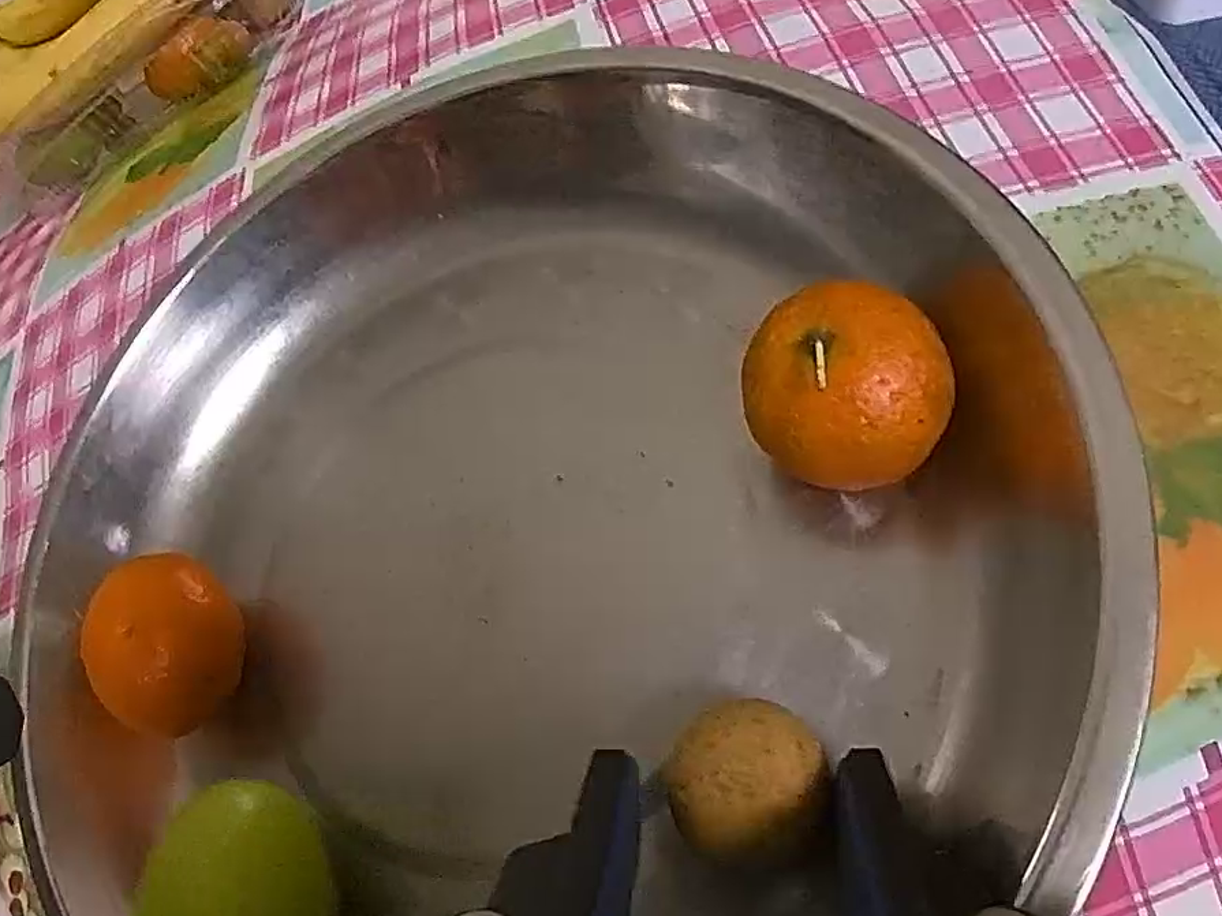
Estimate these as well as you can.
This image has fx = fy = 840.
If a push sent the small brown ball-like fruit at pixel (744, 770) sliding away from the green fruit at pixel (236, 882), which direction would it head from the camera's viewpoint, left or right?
Right.
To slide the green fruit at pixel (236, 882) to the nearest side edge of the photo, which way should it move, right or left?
Left.
